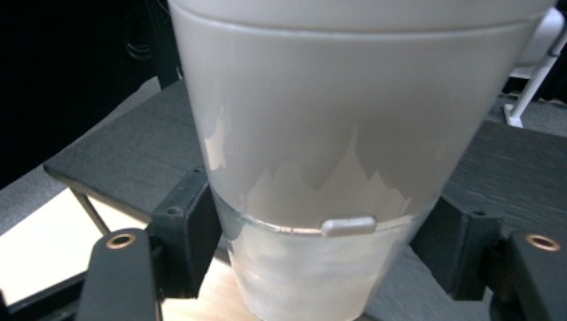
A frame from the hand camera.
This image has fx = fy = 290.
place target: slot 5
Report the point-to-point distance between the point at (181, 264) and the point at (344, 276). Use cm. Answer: 4.2 cm
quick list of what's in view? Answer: A white tapered cup-like container, black gripper jaws, a dark tabletop, a pale lit surface below and part of something white at the upper right.
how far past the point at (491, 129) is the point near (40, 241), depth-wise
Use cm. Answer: 13.3 cm
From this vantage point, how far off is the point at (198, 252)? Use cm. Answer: 7.7 cm
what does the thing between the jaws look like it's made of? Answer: It looks like smooth, glossy plastic.
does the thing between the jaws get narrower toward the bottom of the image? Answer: Yes, it tapers down.
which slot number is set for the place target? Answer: Slot 5
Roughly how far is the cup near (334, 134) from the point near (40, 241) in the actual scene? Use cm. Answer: 50.6 cm
